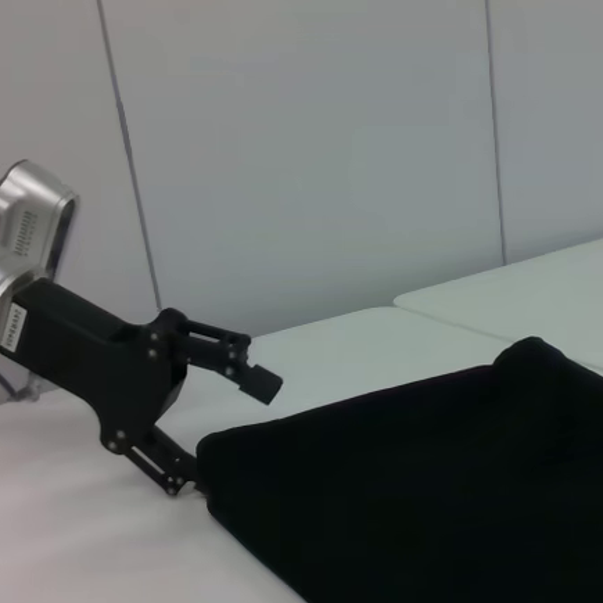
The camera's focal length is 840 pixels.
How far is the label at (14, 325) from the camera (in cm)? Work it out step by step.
Actual span ≈ 2.6 cm
Endpoints: (8, 349), (19, 306)
Apparent span = √((19 − 8)² + (349 − 306)²) = 44 px
Depth = focal length × actual span / apparent span = 840 × 2.6 / 44 = 49.6 cm
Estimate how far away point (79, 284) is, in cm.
78.0
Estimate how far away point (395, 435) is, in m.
0.515
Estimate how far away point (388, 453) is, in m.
0.492
